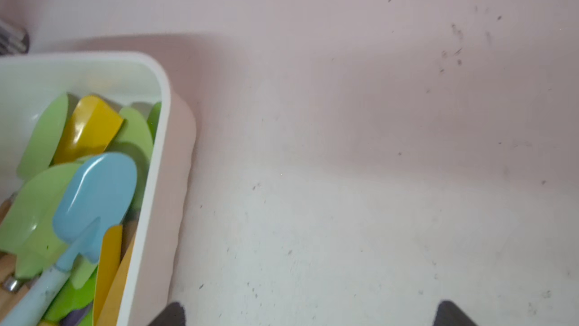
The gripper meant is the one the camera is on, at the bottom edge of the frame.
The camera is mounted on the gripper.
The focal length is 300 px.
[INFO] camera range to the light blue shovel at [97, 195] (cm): 28
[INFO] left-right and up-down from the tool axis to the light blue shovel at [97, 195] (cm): 20 to the left and 8 down
